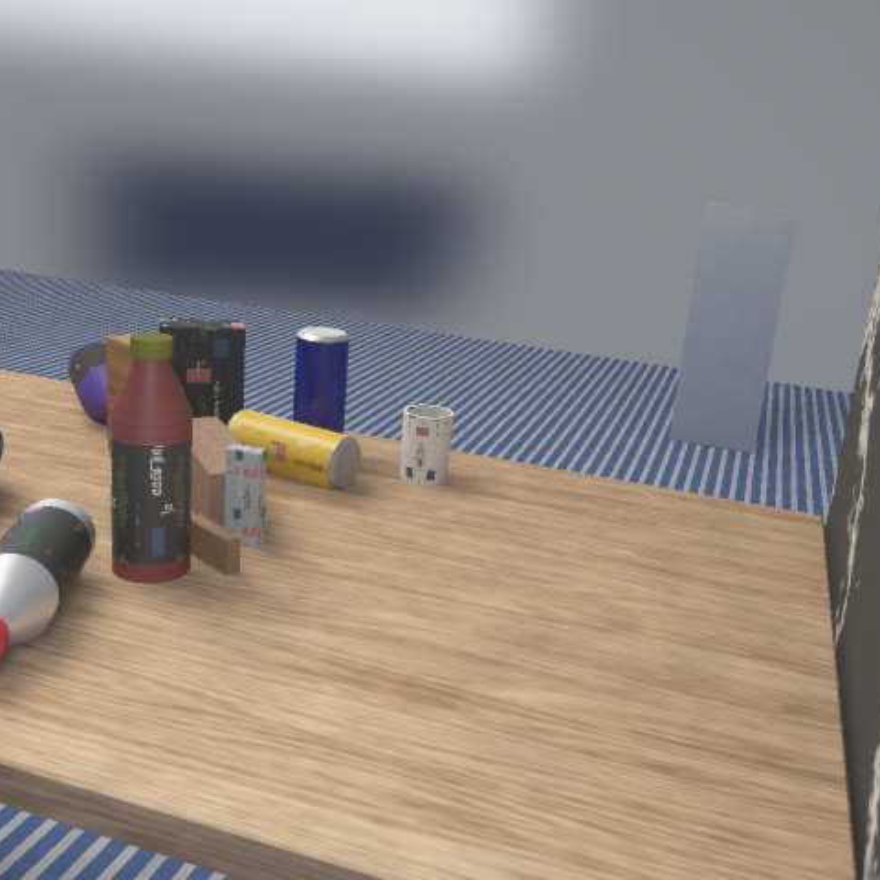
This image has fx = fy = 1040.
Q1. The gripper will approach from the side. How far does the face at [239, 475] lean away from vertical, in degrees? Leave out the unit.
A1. 0

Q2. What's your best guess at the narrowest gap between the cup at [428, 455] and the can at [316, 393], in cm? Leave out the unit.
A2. 6.4

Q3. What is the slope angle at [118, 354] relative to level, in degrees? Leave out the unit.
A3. 90

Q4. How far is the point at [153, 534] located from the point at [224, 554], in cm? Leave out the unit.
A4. 5.8

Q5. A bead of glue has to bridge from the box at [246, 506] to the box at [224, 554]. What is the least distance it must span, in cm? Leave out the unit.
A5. 2.2

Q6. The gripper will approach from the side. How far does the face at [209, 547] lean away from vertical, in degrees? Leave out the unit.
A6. 0

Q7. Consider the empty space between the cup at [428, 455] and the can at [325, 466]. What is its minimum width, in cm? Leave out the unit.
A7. 4.6

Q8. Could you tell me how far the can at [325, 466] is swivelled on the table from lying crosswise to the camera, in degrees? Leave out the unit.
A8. 30

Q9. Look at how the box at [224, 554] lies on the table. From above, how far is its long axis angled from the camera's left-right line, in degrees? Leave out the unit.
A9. 45

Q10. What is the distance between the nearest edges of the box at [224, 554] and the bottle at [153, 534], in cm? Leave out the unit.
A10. 0.7

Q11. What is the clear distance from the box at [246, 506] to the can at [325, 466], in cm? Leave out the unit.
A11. 12.5

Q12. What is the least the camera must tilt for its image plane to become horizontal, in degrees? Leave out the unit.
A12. 73

